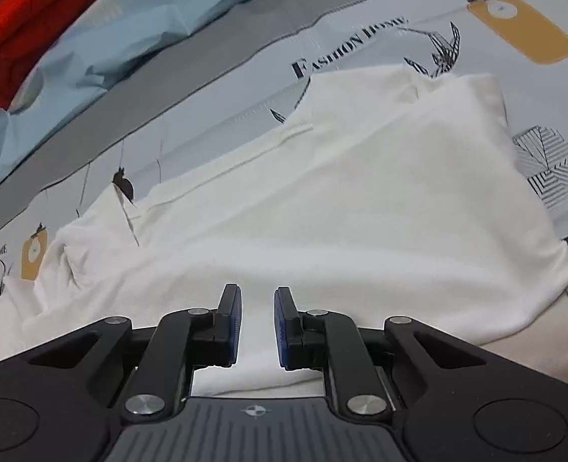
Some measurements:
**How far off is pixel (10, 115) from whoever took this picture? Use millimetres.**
644 millimetres

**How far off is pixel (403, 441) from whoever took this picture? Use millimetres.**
51 millimetres

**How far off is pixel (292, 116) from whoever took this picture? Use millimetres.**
317 millimetres

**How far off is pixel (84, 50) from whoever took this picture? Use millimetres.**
521 millimetres

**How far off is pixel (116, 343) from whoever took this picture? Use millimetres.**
77 millimetres

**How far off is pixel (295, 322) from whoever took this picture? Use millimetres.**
101 millimetres

